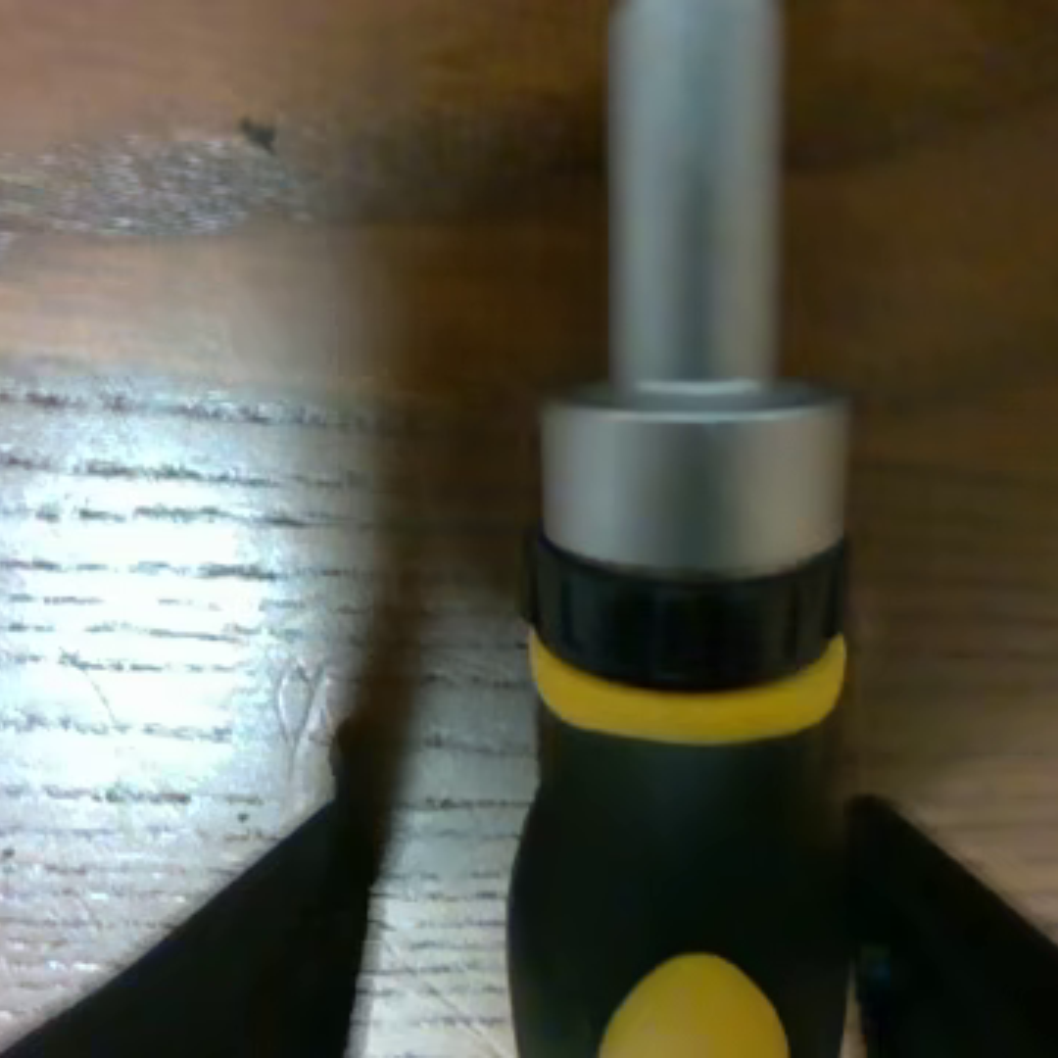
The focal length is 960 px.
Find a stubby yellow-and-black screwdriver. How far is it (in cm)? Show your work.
Position in the image: (677, 883)
Edge pixels: (542, 528), (841, 528)
Size in the image = 841 - 542 = 299 px
Actual size ≈ 2.2 cm
Depth = focal length · actual size / size in the image = 960 · 2.2 / 299 = 7.1 cm
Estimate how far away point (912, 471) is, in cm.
8.7
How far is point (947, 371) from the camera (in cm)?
8.4
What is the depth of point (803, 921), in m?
0.074
